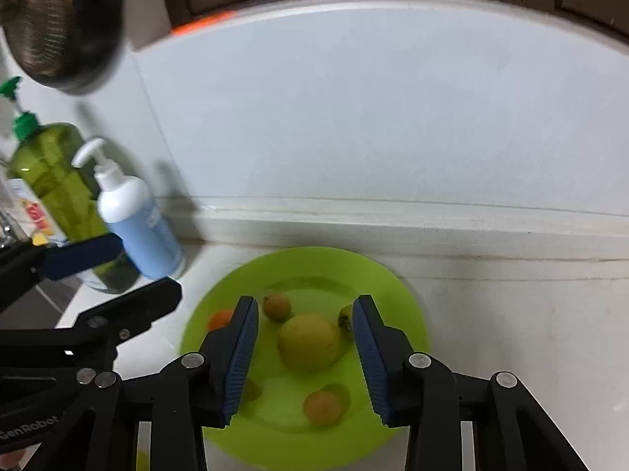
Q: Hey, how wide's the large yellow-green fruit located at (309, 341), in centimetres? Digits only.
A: 5
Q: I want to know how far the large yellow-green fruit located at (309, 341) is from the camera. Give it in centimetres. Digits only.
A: 21
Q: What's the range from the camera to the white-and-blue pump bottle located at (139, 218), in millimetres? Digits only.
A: 270
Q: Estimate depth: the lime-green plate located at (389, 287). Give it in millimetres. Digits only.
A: 268
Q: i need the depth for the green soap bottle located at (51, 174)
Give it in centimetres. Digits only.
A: 22
